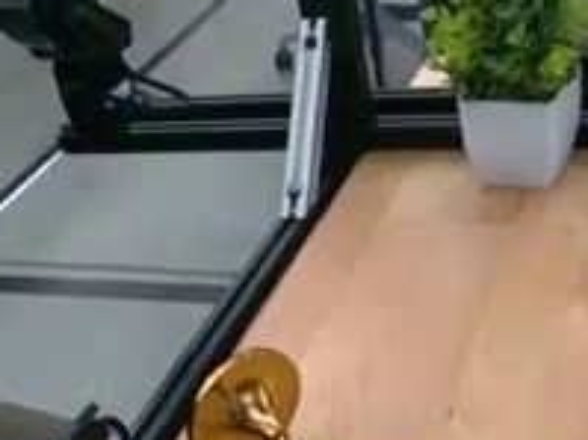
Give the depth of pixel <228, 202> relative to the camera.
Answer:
about 8.4 feet
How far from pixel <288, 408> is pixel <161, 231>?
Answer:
about 6.7 feet
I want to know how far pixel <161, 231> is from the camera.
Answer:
about 8.2 feet
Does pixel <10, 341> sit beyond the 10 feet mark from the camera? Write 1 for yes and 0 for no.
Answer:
0
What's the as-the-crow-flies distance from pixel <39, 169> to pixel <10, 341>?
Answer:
about 3.0 feet
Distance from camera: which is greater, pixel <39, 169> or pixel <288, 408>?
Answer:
pixel <39, 169>
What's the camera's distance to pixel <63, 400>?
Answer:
about 6.4 feet
